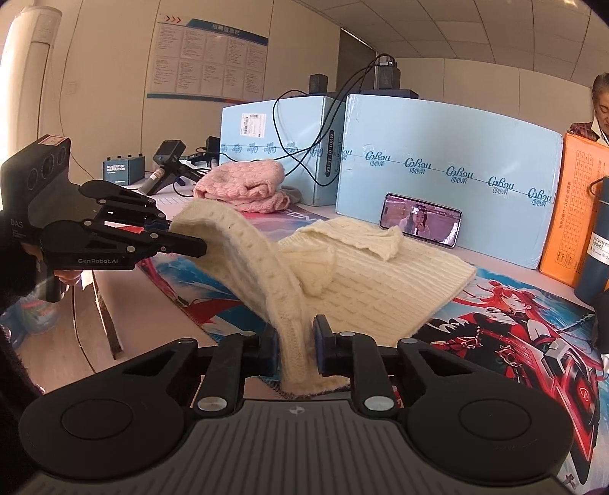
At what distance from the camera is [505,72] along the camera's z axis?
251.1cm

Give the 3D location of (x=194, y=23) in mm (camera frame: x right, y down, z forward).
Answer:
(-863, -1994, 1745)

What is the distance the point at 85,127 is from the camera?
1.51 m

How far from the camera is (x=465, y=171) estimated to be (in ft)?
1.52

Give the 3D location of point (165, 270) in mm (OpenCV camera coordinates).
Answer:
(-145, 18, 297)

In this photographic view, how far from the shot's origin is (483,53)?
2440 mm

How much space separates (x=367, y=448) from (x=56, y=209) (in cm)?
28.0

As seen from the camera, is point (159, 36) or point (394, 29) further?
point (394, 29)

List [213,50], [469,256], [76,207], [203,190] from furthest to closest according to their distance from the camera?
[213,50] → [203,190] → [469,256] → [76,207]

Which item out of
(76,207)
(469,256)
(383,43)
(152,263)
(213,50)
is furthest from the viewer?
(383,43)

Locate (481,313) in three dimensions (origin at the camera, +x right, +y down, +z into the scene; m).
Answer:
(0.213, 0.067, 0.268)

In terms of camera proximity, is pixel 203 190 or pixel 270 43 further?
pixel 270 43

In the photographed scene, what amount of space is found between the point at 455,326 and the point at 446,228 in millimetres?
313

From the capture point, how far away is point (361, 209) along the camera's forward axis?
0.62m

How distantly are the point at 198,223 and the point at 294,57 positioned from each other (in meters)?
3.18

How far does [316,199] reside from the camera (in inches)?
27.78

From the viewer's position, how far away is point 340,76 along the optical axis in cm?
318.0

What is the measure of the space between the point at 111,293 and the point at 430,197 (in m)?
0.56

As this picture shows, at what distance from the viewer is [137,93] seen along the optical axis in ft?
5.61

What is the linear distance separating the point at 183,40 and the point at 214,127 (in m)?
0.89

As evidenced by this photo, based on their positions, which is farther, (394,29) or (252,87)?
(394,29)

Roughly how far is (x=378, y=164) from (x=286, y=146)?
27.9 cm

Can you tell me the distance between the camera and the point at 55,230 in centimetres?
17.2
